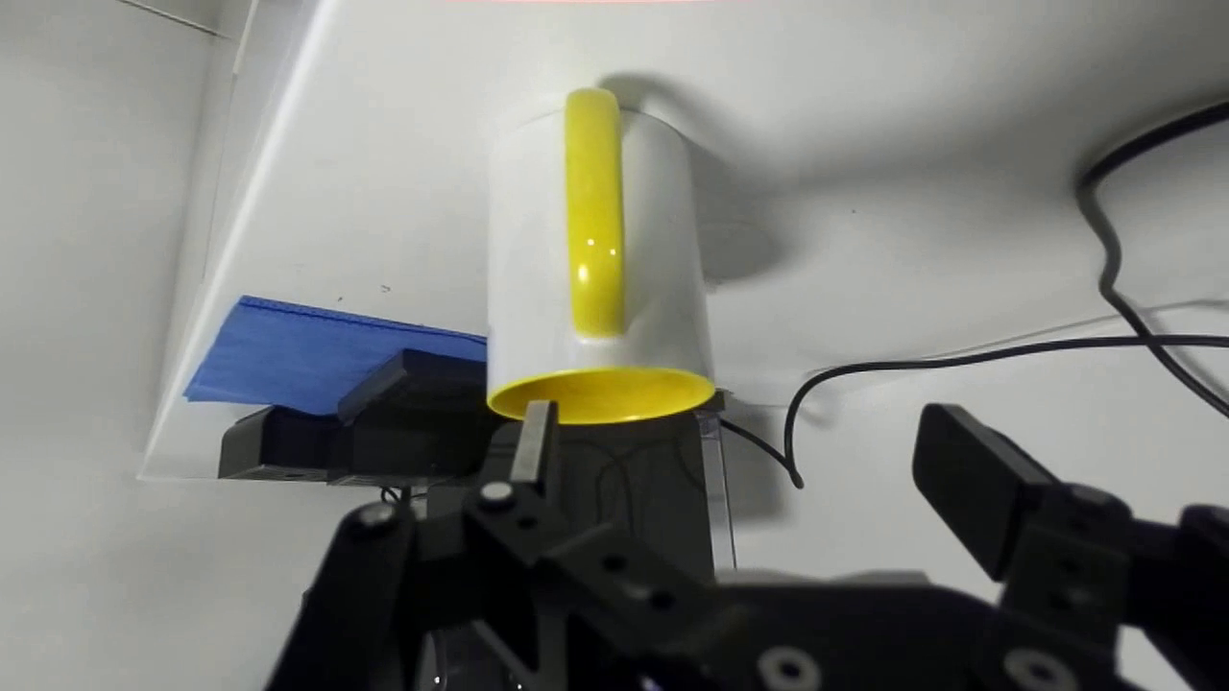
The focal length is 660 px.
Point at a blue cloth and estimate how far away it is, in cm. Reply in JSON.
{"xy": [292, 353], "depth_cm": 46.0}
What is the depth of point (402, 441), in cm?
54.4
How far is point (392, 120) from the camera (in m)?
0.232
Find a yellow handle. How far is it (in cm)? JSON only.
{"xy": [590, 111], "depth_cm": 19.5}
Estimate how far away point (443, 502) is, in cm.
58.7
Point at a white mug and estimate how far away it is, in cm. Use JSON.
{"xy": [599, 346], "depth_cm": 19.9}
